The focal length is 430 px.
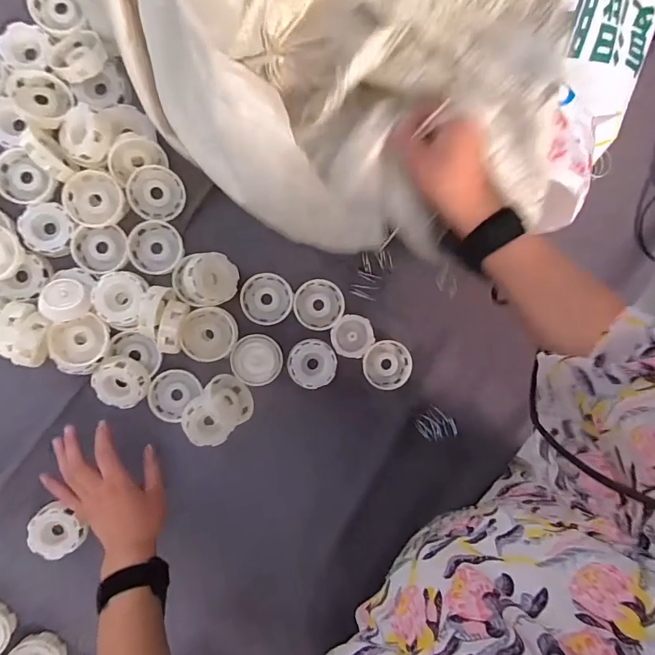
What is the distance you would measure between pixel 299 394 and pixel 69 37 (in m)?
0.504

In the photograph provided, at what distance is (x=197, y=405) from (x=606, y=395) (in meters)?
0.400

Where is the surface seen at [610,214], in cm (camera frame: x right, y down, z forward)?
(39.2, -15.6, 59.2)

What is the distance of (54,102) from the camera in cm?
48.2

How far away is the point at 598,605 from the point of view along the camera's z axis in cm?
22.6

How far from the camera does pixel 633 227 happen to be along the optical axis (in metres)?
0.558

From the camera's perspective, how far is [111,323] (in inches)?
18.93

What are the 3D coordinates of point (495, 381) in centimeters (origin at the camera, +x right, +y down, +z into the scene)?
(21.5, 6.9, 54.8)

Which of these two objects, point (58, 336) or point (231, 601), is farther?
point (231, 601)

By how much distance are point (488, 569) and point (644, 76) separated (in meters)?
0.633

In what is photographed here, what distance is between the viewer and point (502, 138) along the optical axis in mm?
364

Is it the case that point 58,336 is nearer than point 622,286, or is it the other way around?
point 58,336

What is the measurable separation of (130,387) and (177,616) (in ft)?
0.994

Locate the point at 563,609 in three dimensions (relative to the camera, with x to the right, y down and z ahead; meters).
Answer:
(0.129, 0.154, 0.233)

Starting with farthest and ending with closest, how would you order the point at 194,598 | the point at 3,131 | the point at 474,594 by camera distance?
the point at 194,598 > the point at 3,131 > the point at 474,594

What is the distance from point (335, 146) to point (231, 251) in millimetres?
192

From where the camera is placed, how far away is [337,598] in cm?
56.4

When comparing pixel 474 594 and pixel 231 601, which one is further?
pixel 231 601

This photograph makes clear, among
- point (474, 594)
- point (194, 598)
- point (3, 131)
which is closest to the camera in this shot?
point (474, 594)

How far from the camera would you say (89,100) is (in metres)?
0.484

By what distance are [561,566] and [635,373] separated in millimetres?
143

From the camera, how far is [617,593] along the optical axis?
0.225 meters

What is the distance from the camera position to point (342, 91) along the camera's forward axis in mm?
380
